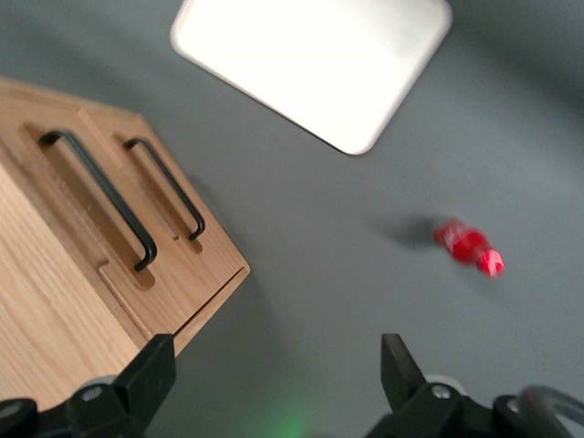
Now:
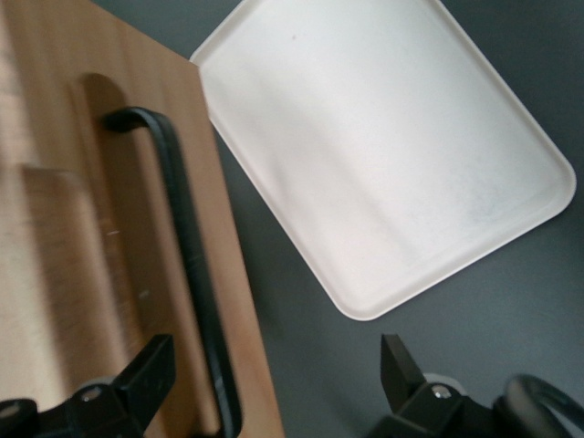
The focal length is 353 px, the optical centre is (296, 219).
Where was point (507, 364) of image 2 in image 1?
[455, 139]
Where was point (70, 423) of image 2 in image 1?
on the gripper
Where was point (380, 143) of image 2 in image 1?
[325, 33]
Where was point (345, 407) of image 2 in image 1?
[371, 223]
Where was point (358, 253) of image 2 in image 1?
[338, 112]
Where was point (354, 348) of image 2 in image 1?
[361, 178]
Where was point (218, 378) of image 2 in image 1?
moved
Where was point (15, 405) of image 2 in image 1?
on the gripper
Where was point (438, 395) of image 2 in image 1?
on the gripper
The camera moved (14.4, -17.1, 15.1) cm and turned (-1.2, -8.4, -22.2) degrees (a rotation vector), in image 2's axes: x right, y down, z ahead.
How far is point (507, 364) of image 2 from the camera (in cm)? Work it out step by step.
Match in image 1: (455, 139)
Lens distortion: small
Corrected for the turn = (455, 139) rotated by (1.2, 8.4, 22.2) degrees = (544, 207)
Shift in y = 207 − 364 = -157 px
Pixels from centre = 207 − 219 = -12 px
Depth = (focal length × move down − pixels from centre × move ahead) / shift = (353 × (-17.1) − (-12) × 15.1) / (-157) = (-6036.3 − (-181.2)) / (-157) = -5855.1 / (-157) = 37.3 cm
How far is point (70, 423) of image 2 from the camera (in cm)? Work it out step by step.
Match in image 1: it moves with the camera, so can't triangulate
Estimated depth ≈ 8.8 cm
